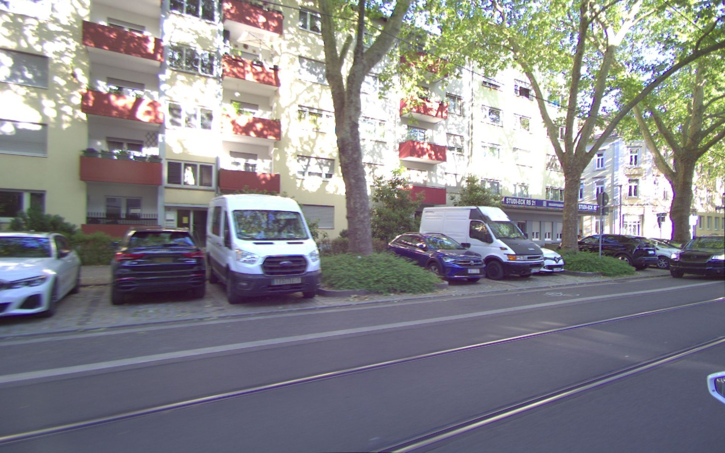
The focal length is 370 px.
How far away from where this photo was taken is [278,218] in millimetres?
9951

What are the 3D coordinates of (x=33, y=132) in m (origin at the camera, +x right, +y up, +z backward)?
(-13.92, 3.90, -15.59)

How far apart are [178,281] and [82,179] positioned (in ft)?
41.3

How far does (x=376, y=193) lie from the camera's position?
21.4 metres

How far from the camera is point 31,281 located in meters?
6.18

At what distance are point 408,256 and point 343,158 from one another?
11.4ft

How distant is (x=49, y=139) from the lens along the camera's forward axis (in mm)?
15764

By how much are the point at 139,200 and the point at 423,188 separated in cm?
1631

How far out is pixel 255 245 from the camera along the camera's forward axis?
25.2ft

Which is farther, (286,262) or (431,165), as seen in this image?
(431,165)

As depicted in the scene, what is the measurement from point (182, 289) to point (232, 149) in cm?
1326

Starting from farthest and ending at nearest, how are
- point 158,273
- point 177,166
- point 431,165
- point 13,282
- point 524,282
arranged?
point 431,165 > point 177,166 > point 524,282 > point 158,273 > point 13,282

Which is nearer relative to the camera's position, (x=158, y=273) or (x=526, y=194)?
(x=158, y=273)

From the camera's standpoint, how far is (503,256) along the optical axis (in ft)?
41.0

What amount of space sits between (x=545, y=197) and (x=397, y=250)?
22.4 m

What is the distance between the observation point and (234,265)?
296 inches

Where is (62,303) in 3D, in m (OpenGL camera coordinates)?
(-6.03, -1.42, -7.40)

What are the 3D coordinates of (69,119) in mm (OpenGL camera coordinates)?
(-12813, 4568, -16092)

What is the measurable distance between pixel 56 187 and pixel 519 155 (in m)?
31.3

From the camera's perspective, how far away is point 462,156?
2805 centimetres

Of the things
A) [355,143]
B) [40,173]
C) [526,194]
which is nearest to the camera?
[355,143]

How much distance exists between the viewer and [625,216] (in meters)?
43.4
